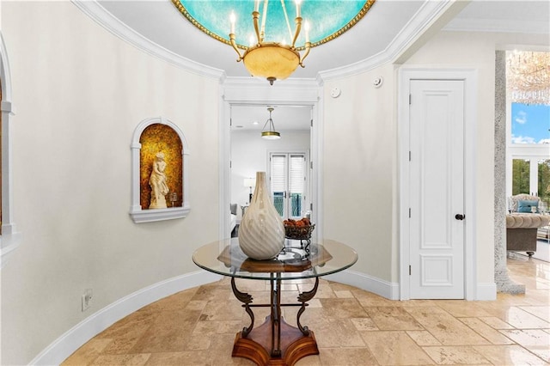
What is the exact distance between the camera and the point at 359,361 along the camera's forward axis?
184 cm

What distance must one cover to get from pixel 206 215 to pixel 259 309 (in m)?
1.30

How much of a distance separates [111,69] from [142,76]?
1.10ft

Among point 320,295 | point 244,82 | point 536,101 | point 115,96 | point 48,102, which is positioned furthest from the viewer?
point 536,101

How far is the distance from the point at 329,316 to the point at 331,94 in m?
2.58

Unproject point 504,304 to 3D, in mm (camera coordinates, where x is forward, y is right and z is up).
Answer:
(2688, 2358, -1252)

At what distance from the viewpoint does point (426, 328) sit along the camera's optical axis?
2.25m

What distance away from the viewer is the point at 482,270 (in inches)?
110

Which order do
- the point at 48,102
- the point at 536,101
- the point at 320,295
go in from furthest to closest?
the point at 536,101, the point at 320,295, the point at 48,102

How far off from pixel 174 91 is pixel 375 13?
2.18 meters

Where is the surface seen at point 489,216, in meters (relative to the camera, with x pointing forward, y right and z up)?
(2.77, 2.28, -0.36)

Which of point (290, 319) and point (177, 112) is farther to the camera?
point (177, 112)

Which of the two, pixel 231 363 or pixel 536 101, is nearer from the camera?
pixel 231 363

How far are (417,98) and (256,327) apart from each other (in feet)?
9.10

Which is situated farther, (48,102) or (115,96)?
(115,96)

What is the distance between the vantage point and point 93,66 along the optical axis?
2166 mm

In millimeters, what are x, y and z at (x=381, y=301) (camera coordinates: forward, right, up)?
(2775, 1129, -1266)

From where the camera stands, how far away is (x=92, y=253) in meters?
2.16

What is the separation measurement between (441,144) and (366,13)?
1.55 metres

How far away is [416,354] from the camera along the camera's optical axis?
1.91 m

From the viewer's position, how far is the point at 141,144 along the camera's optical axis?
2.69 metres

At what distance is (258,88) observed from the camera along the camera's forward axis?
11.7 ft

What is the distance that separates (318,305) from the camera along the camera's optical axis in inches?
105
